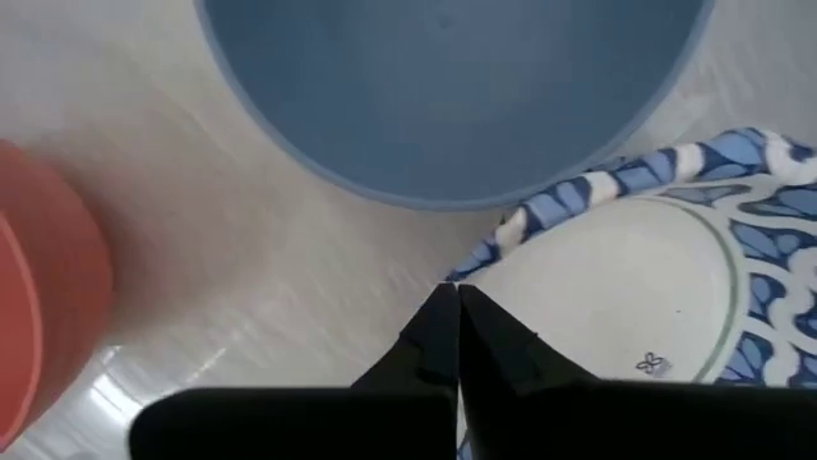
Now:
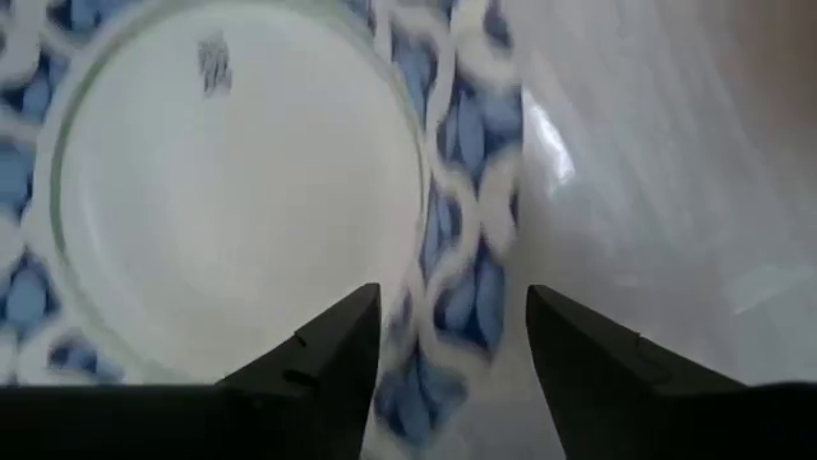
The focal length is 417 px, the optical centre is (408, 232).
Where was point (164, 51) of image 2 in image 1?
out of view
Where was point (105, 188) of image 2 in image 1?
out of view
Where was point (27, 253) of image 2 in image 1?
out of view
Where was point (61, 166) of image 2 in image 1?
out of view
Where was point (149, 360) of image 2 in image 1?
out of view
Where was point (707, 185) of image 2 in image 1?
out of view
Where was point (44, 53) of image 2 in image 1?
out of view
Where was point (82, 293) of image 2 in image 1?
out of view
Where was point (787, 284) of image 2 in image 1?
out of view
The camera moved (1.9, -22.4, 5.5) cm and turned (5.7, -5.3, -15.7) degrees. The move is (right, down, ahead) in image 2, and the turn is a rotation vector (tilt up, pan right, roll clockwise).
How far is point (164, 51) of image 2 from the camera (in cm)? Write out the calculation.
Same point in image 1: out of view, so can't triangulate
Estimated depth ~ 15.2 cm
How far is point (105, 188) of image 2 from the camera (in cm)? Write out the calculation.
Same point in image 1: out of view, so can't triangulate
Estimated depth ~ 15.6 cm
